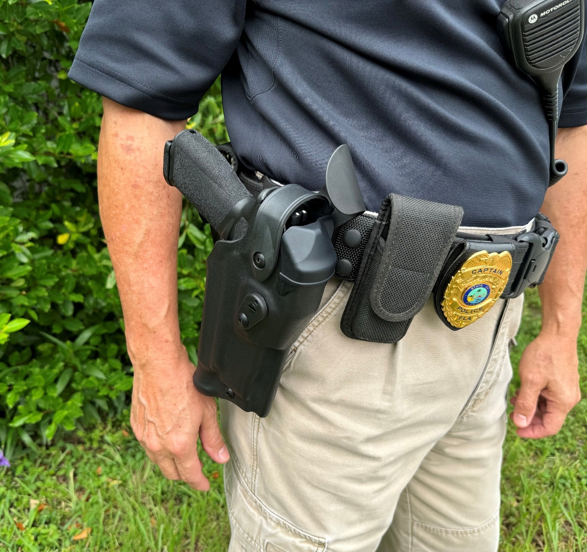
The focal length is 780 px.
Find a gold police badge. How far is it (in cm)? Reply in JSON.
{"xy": [476, 287], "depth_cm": 71.9}
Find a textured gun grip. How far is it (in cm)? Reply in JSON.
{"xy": [205, 177], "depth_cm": 68.3}
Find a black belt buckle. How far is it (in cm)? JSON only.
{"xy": [533, 260], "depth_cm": 76.3}
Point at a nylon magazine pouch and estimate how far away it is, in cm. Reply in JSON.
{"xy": [399, 267], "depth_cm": 68.4}
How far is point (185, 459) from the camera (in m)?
0.806
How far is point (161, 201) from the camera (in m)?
0.745
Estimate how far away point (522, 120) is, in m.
0.735
